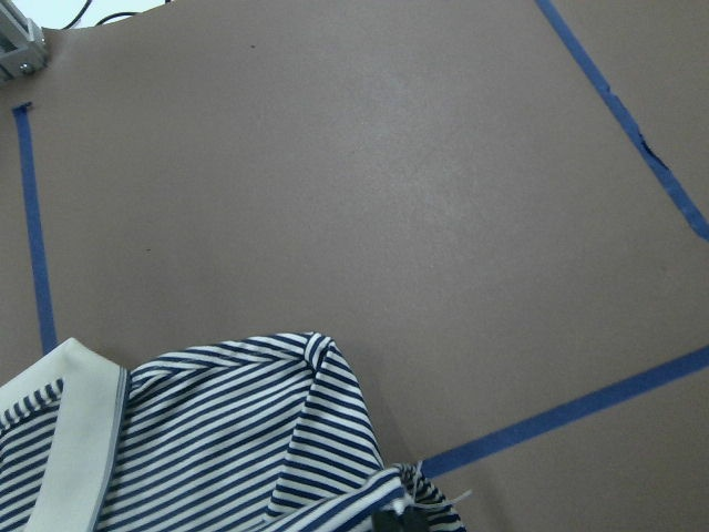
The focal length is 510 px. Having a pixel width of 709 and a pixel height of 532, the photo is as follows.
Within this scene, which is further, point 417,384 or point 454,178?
point 454,178

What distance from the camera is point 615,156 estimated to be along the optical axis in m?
0.320

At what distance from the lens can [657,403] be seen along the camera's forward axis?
266mm

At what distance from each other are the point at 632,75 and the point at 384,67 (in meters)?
0.166

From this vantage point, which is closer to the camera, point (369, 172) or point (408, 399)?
point (408, 399)

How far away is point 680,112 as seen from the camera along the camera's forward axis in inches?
12.86

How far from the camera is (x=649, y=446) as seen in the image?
25.9 centimetres

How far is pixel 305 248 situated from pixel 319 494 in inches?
5.56

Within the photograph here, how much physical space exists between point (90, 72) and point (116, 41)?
0.111 ft

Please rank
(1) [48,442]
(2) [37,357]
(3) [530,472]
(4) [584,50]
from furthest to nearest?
(4) [584,50]
(2) [37,357]
(1) [48,442]
(3) [530,472]

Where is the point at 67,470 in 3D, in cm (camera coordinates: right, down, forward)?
(-16.1, 11.5, 28.5)

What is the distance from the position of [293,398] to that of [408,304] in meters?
0.085

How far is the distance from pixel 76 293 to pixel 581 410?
1.011 feet

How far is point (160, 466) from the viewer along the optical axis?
280mm

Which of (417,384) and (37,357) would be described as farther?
(37,357)

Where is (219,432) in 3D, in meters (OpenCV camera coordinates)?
(-0.075, 0.092, 0.281)

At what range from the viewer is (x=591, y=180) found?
31.7 cm

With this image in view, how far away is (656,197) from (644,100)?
0.072 meters

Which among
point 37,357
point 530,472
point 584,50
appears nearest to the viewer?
point 530,472

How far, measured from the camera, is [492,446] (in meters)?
0.268

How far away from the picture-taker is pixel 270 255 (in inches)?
12.67

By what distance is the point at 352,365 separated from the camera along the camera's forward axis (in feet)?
0.956

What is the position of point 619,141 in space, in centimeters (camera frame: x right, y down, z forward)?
(16.7, -7.8, 32.4)
